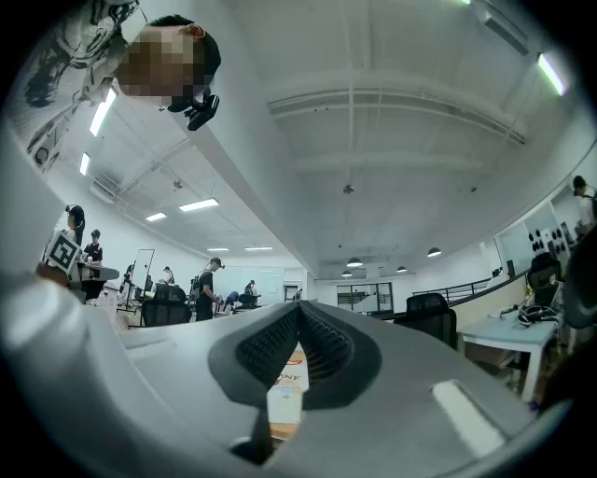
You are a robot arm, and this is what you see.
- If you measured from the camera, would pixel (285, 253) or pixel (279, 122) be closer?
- pixel (279, 122)
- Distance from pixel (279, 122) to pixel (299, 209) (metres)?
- 1.90 m
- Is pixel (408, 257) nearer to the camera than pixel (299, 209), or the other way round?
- pixel (299, 209)
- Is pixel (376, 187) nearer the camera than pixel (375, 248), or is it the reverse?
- pixel (376, 187)
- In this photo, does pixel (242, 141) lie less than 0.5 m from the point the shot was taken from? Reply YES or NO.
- NO
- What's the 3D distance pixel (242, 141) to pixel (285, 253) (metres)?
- 5.38 m
